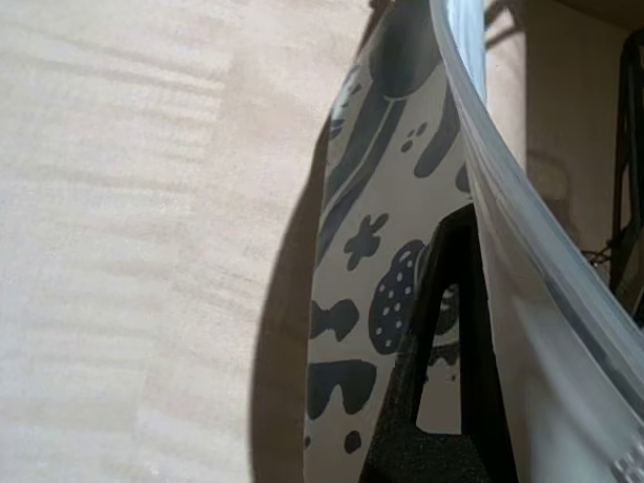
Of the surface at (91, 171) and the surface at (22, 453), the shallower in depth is the surface at (22, 453).
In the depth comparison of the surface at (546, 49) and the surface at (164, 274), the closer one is the surface at (164, 274).
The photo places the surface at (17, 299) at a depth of 20.2 centimetres.
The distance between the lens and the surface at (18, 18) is 24.1 centimetres.
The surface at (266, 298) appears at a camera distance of 22.0 centimetres.
